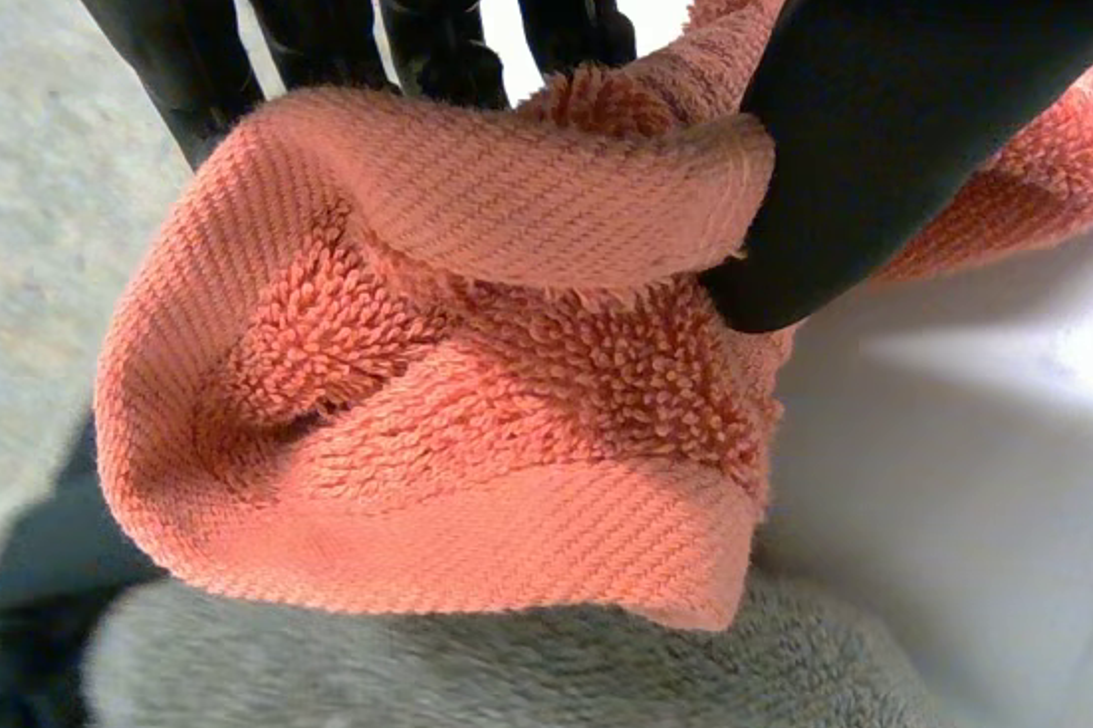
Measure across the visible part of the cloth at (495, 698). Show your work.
Real size ~ 16.8 cm
Edges: (90, 698), (929, 698)
Size in pixels = 929 - 90 = 839 px
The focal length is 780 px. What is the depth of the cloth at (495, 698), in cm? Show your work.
Distance = focal length * real size / size in pixels = 780 * 16.8 / 839 = 15.6 cm
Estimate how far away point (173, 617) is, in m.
0.164
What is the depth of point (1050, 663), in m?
0.133
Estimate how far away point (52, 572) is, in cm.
17.7
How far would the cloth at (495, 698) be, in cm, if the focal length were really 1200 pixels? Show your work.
Distance = focal length * real size / size in pixels = 1200 * 16.8 / 839 = 24.0 cm
